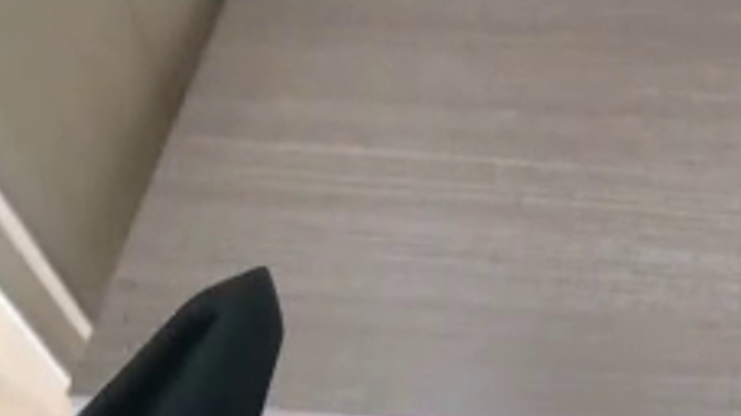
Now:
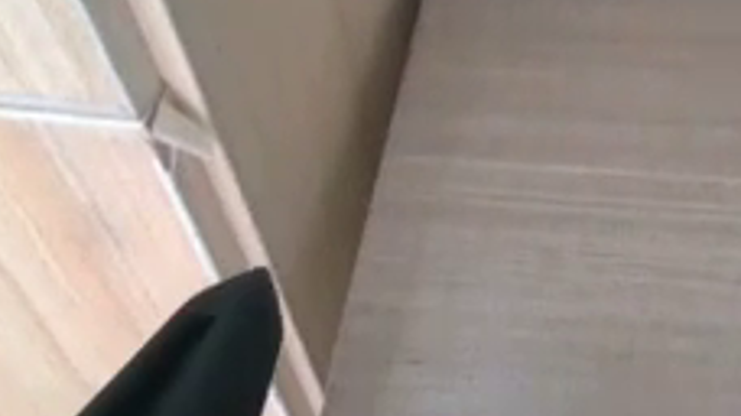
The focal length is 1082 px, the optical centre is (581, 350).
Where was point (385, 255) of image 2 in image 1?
[154, 233]
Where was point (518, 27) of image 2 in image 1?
[319, 14]
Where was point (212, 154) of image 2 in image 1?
out of view
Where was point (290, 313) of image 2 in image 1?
[64, 290]
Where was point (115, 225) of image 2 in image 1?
out of view
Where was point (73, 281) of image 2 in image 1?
out of view
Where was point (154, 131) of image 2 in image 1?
out of view
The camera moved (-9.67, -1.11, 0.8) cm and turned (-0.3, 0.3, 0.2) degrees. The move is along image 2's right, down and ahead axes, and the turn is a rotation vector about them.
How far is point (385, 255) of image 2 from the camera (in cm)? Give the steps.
Same point in image 1: (154, 233)
Lens distortion: small
With the camera's turn undone = (154, 233) rotated by (0.3, -0.3, -0.2) degrees = (147, 229)
Shift in x = 147 - 385 = -238 px
Pixels from centre = 147 - 581 = -434 px
Depth = (focal length · move right - pixels from centre · move ahead) / shift = (1082 · (-9.67) - (-434) · 0.8) / (-238) = (-10462.94 - (-347.2)) / (-238) = -10115.74 / (-238) = 42.5 cm
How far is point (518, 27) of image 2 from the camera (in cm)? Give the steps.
Same point in image 1: (319, 14)
Lens distortion: small
With the camera's turn undone = (319, 14) rotated by (0.3, -0.3, -0.2) degrees = (311, 8)
Shift in x = 311 - 518 = -207 px
Pixels from centre = 311 - 581 = -270 px
Depth = (focal length · move right - pixels from centre · move ahead) / shift = (1082 · (-9.67) - (-270) · 0.8) / (-207) = (-10462.94 - (-216)) / (-207) = -10246.94 / (-207) = 49.5 cm
